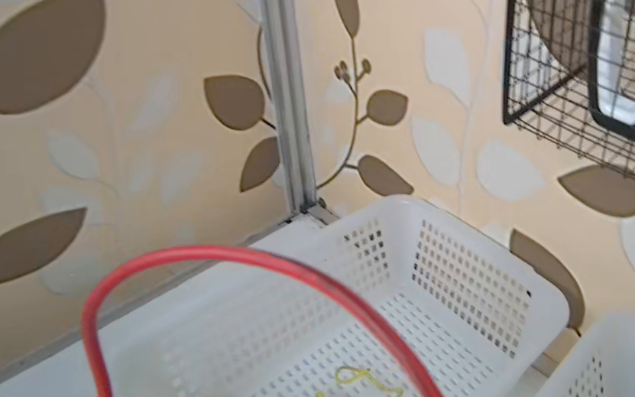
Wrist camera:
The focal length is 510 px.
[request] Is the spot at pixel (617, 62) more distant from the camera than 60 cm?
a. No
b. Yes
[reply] a. No
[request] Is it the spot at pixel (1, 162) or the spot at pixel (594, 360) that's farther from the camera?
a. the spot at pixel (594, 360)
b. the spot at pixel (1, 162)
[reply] b. the spot at pixel (1, 162)
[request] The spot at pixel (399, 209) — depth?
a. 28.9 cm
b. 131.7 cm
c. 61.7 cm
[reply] c. 61.7 cm
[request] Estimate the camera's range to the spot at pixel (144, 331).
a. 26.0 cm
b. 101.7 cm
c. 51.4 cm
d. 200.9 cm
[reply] c. 51.4 cm
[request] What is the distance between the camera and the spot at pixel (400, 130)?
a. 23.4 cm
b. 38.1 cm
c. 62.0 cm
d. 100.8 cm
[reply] c. 62.0 cm
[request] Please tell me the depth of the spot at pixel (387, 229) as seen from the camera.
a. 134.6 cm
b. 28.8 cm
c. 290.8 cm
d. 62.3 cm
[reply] d. 62.3 cm
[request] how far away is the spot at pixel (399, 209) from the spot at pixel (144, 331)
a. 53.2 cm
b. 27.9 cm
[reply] b. 27.9 cm
